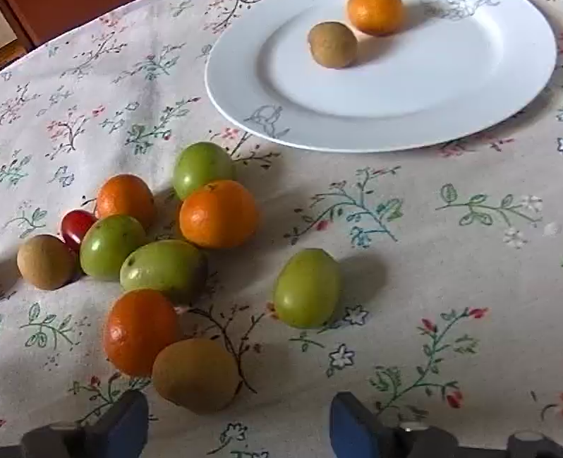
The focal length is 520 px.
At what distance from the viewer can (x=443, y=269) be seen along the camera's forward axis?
19.6 centimetres

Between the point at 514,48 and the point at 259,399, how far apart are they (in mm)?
229

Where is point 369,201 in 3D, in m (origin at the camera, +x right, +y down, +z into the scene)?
(0.038, -0.012, 0.224)

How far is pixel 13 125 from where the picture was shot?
0.380m

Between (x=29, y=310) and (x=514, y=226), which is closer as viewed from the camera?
(x=514, y=226)

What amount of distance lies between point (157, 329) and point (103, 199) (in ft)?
0.286

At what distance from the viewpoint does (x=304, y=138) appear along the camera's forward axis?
24.4 centimetres

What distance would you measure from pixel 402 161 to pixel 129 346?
0.465 feet

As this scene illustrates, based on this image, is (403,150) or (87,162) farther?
(87,162)

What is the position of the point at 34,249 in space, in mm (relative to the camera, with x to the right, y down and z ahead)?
(-120, 8, 235)

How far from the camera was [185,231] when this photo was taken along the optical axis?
0.712 ft

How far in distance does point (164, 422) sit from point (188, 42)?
0.940 feet

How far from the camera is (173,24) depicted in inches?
15.42

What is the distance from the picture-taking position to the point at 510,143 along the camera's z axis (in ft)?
0.736

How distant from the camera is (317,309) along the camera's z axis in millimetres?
184

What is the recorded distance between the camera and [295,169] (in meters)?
0.251

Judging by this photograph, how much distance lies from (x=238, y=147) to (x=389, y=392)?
0.159 meters

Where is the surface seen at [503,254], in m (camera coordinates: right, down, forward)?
(0.087, 0.008, 0.192)

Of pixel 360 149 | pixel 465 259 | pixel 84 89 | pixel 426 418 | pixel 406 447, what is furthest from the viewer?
pixel 84 89

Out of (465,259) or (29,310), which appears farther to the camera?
(29,310)

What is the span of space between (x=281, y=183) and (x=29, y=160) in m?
0.197

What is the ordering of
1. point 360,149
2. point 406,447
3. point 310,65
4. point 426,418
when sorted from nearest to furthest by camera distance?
point 406,447, point 426,418, point 360,149, point 310,65

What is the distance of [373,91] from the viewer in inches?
10.67
